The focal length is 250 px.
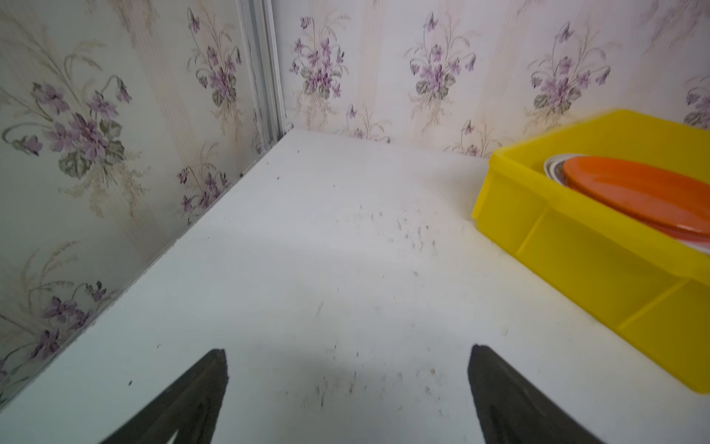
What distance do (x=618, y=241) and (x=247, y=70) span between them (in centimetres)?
55.8

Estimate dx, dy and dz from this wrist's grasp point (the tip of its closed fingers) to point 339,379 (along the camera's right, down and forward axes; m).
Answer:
(-0.008, 0.066, 0.101)

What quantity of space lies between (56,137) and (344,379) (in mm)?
325

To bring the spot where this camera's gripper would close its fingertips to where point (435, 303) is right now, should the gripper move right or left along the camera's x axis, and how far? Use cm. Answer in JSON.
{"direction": "right", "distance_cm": 8.5}

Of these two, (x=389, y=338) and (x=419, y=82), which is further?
(x=419, y=82)

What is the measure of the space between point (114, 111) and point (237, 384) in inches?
11.47

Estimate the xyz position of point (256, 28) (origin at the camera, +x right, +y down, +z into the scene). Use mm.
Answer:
(-165, -314, 440)

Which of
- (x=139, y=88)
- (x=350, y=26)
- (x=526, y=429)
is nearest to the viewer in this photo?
(x=526, y=429)

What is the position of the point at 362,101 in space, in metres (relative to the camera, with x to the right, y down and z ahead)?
(0.024, -0.225, 0.513)

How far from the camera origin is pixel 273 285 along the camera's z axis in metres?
0.255

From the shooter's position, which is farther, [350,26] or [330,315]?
[350,26]

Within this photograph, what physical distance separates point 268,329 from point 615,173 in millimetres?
430

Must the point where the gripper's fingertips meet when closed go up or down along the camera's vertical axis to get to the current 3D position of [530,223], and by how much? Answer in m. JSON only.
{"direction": "up", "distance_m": 0.046}

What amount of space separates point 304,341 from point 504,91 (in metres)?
0.509

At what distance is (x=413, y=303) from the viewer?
246 millimetres

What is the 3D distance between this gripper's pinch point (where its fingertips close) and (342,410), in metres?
0.117

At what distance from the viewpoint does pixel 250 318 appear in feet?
0.749

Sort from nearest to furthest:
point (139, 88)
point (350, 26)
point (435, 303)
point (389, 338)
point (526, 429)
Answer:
point (526, 429)
point (389, 338)
point (435, 303)
point (139, 88)
point (350, 26)

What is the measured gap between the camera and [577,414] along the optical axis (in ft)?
0.604

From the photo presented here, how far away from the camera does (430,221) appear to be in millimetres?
337

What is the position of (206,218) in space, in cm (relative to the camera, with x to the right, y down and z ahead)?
(-18.6, 0.0, 32.3)

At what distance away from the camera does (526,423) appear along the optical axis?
67 mm

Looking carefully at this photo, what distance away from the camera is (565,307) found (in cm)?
24.8

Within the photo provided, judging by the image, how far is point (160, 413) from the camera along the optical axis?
6.4 centimetres

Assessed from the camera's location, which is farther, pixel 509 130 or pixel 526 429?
pixel 509 130

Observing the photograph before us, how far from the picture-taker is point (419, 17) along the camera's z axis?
43.3 centimetres

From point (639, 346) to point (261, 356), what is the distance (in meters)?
0.323
